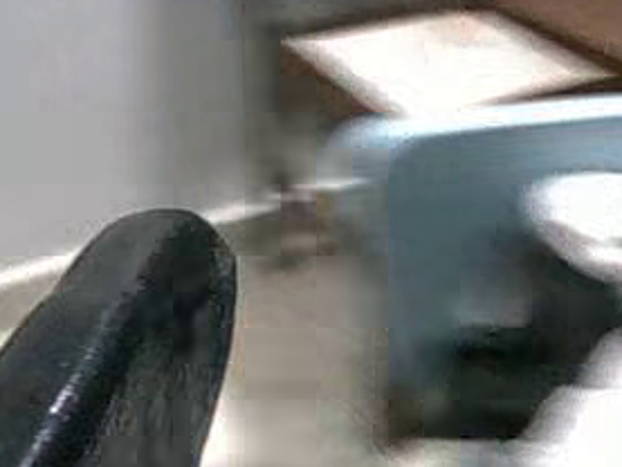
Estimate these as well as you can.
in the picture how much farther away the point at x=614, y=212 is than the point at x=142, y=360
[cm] approx. 45.2 centimetres
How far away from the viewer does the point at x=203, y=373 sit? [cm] approx. 9.2 centimetres
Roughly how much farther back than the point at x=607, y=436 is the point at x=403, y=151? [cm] approx. 17.8 centimetres
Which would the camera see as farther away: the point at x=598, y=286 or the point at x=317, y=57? the point at x=317, y=57
